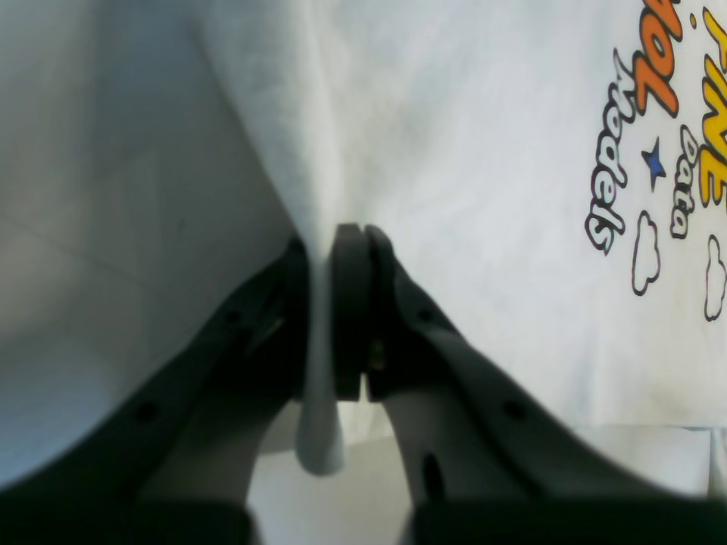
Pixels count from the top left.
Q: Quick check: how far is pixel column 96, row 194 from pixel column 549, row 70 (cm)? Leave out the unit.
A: 18.3
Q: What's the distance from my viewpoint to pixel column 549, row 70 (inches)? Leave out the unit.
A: 7.3
